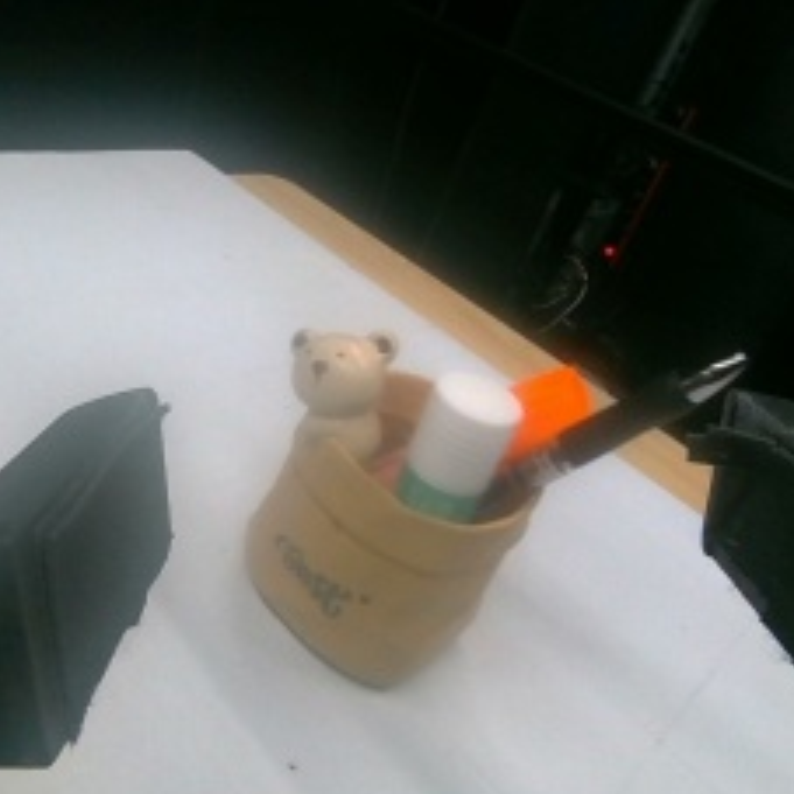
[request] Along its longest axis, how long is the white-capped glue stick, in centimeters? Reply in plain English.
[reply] Somewhere around 4.1 cm.
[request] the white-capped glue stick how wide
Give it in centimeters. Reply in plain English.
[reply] I'd say 2.4 cm.
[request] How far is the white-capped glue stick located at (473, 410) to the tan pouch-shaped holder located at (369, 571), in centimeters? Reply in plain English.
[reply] 5.9 cm
